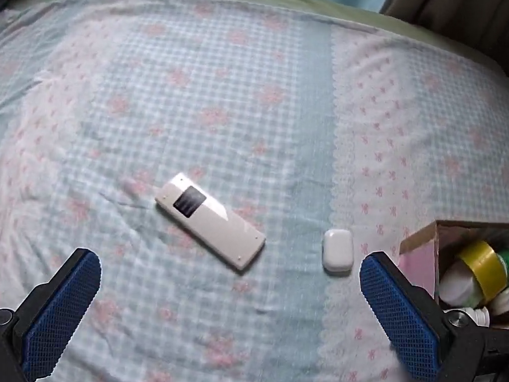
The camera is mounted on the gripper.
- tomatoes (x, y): Not in this picture
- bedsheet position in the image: (180,119)
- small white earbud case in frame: YES
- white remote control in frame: YES
